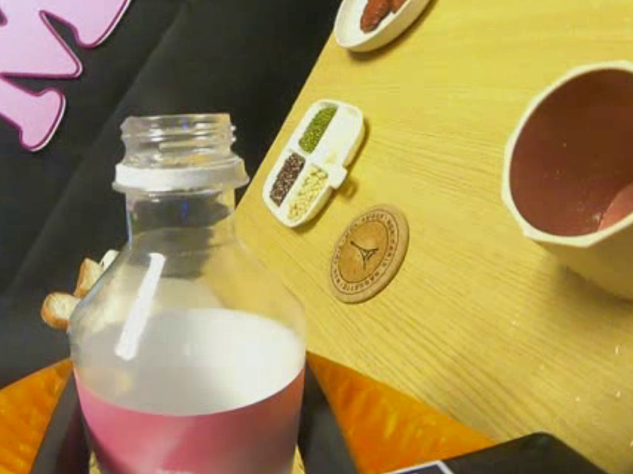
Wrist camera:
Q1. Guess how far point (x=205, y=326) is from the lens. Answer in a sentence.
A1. I'd say 104 millimeters.

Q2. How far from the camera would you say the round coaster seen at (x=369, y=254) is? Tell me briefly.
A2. About 442 millimeters from the camera.

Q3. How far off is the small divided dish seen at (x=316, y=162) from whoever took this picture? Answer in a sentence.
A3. I'd estimate 568 millimeters.

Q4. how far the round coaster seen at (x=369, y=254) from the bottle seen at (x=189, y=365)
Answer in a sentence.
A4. It's about 349 millimeters.

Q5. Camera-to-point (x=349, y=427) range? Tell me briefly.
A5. Looks like 113 millimeters.

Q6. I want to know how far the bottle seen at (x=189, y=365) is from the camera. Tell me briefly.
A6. Depth: 101 millimeters.

